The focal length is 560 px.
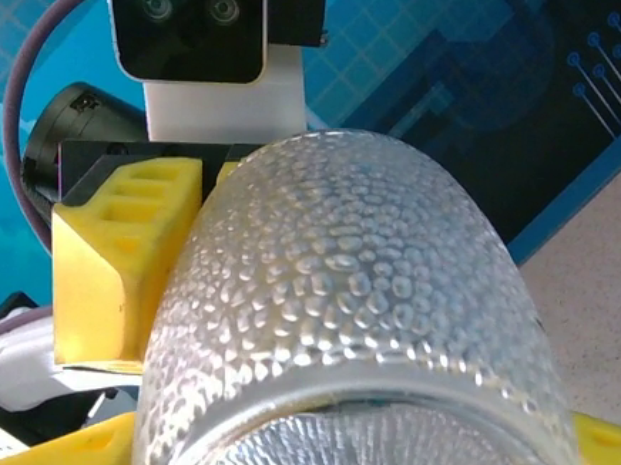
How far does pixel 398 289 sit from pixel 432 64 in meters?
0.697

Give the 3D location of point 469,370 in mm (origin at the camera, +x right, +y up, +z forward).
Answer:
(18, -16, 62)

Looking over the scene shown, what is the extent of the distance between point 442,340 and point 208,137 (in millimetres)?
132

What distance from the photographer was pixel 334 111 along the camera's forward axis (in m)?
0.714

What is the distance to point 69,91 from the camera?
240 mm

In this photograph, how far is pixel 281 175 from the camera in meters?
0.095

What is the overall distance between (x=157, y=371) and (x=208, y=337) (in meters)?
0.011

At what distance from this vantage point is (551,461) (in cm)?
6.3

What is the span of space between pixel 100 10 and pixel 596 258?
636 mm

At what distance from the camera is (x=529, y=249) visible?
29.80 inches

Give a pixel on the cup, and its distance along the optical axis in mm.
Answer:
(339,360), 61 mm

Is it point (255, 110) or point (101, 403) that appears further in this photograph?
point (101, 403)

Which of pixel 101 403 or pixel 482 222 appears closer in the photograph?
pixel 482 222

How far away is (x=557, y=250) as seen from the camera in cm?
69.4

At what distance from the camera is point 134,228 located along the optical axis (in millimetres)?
110

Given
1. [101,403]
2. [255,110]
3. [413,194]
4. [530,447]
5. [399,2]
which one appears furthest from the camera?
[399,2]

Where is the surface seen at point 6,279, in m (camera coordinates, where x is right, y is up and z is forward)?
(-0.389, -0.060, 0.730)

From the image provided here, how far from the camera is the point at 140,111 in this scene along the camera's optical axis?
10.18 inches
